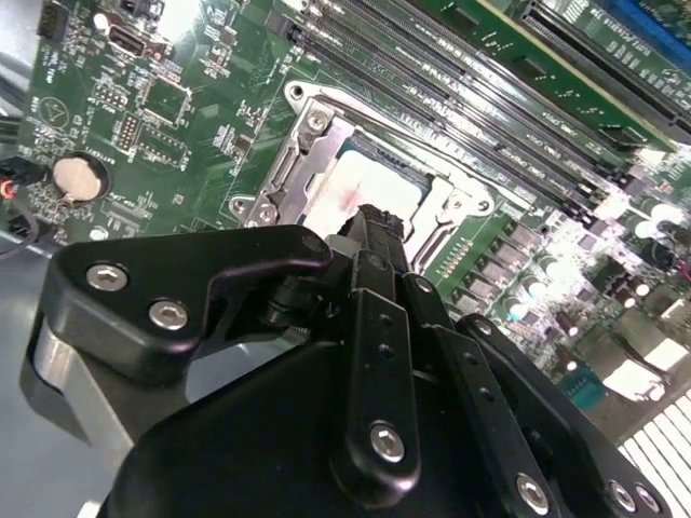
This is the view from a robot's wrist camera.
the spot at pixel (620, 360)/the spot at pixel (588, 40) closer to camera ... the spot at pixel (588, 40)
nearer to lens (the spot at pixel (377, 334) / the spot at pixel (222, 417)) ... the spot at pixel (222, 417)
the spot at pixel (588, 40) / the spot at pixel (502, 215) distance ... 7.4 cm
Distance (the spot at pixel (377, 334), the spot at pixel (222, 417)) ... 3.4 cm
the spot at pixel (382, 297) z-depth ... 10.0 cm
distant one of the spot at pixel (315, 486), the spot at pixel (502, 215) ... the spot at pixel (502, 215)
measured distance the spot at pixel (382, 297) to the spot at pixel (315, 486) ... 4.8 cm
